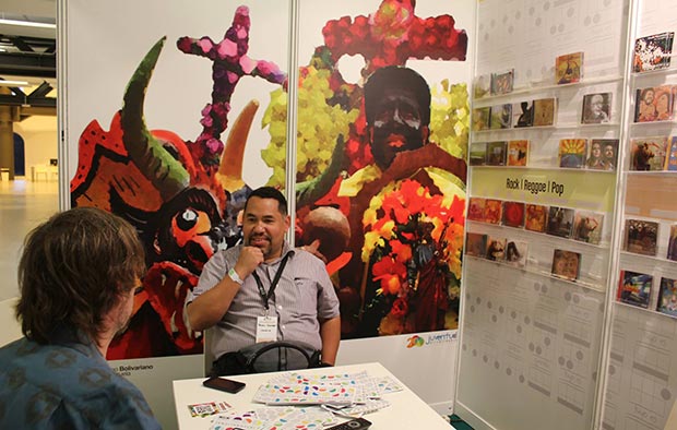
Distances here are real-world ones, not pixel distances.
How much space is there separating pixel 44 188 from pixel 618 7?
751 inches

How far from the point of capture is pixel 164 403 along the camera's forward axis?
298 cm

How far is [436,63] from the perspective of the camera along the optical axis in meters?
3.39

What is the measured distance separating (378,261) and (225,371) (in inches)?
50.0

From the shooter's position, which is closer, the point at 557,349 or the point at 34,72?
the point at 557,349

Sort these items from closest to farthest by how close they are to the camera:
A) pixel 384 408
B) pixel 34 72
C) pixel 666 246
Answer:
pixel 384 408 < pixel 666 246 < pixel 34 72

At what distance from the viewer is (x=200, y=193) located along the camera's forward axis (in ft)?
9.73

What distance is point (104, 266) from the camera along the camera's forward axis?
1.14 m

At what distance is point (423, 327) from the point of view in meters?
3.54

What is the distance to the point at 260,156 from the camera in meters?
3.07

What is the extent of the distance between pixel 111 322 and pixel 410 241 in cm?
244

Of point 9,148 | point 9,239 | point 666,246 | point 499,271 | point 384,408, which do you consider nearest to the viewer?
point 384,408

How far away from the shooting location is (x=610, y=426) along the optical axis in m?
2.57

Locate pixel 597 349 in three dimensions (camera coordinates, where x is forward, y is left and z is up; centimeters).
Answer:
(263, -125, -65)

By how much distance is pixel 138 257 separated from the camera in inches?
48.2

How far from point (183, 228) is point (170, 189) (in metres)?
0.22

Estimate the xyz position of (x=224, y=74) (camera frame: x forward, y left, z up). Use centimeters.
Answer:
(295, 61, 76)

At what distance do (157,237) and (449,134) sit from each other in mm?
1856

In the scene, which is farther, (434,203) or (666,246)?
(434,203)

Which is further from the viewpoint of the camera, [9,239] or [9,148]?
[9,148]

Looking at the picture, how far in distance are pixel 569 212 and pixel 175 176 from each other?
2053 mm

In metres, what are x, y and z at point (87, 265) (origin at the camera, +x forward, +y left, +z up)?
(1.13, 0.52, -0.10)

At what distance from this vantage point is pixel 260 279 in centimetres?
262
